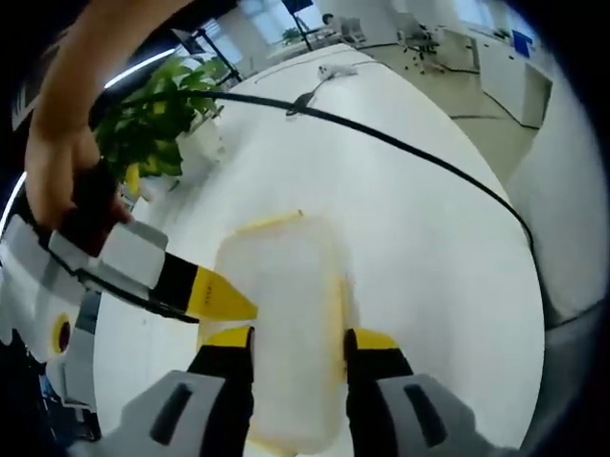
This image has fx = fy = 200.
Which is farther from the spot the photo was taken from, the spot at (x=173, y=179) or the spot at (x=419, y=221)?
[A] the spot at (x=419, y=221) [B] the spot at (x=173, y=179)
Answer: B
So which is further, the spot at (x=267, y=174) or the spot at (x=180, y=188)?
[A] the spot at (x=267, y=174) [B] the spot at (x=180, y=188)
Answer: B
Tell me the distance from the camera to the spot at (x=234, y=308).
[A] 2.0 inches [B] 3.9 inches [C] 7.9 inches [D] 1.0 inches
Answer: B
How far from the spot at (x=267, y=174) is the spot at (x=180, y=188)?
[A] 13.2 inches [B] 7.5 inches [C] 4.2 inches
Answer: A
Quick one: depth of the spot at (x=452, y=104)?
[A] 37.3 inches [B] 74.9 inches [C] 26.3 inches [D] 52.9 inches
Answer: D
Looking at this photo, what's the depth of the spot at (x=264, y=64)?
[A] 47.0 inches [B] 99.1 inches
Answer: B
